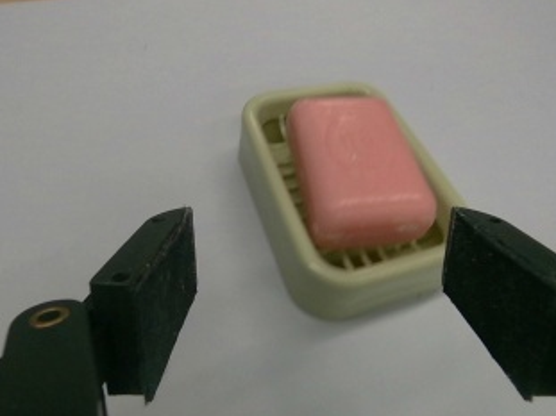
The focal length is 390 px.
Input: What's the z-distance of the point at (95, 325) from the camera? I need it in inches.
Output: The point at (95, 325) sits about 2.8 inches away.
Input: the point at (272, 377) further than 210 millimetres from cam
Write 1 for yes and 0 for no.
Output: 0
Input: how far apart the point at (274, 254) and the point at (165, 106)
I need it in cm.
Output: Somewhere around 12.8 centimetres.
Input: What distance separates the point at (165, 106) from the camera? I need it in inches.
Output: It's about 9.8 inches away.
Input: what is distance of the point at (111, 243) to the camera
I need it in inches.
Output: About 7.4 inches from the camera.
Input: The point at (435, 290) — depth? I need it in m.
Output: It's 0.186 metres away.
